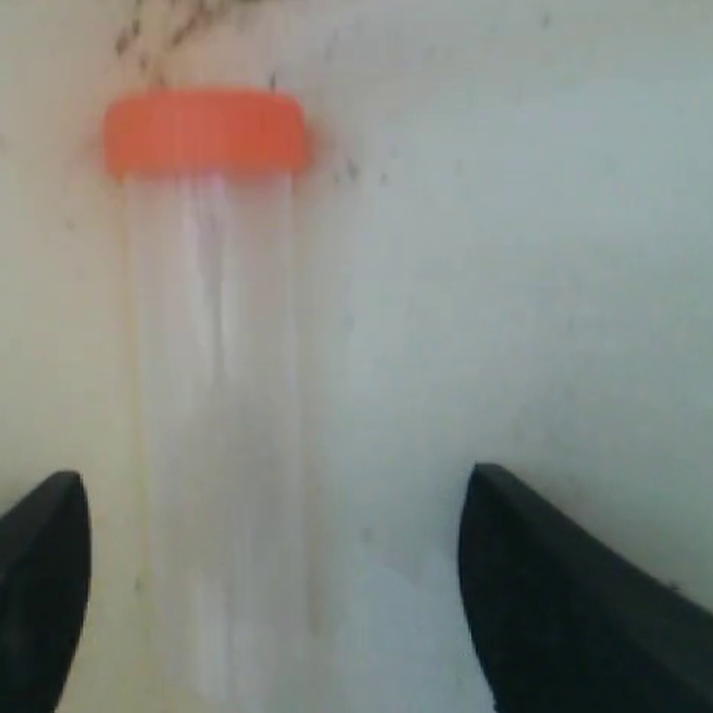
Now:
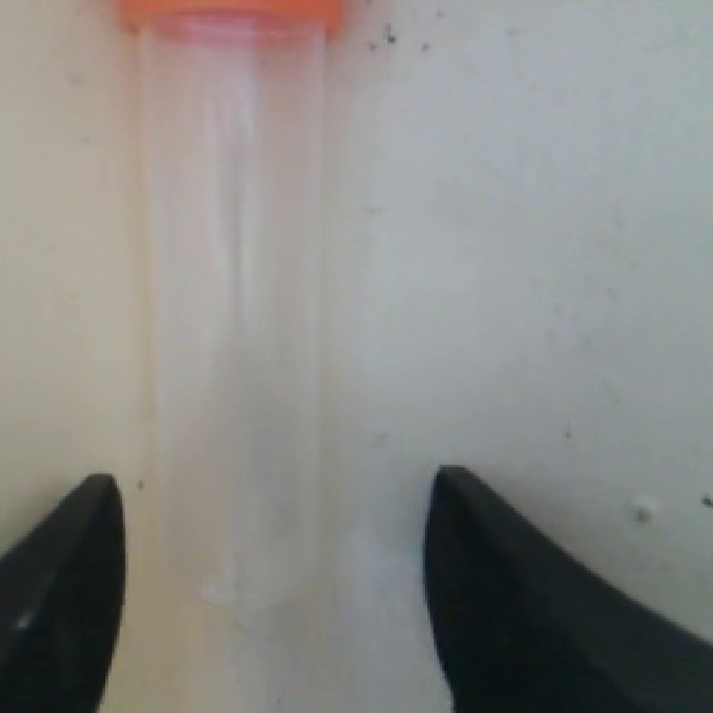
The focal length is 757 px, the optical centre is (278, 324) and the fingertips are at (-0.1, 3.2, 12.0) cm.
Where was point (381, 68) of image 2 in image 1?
[343, 194]
